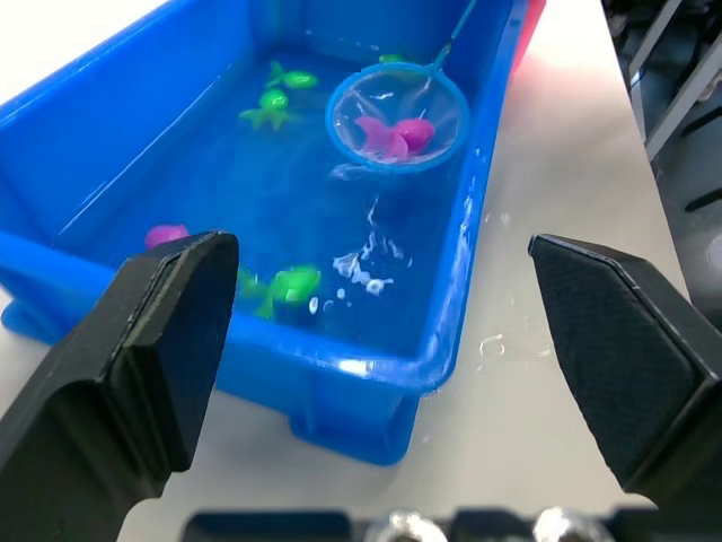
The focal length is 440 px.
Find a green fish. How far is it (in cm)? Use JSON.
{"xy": [295, 79], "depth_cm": 31.8}
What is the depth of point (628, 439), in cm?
6.7
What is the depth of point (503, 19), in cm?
28.4
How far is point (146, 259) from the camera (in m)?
0.072
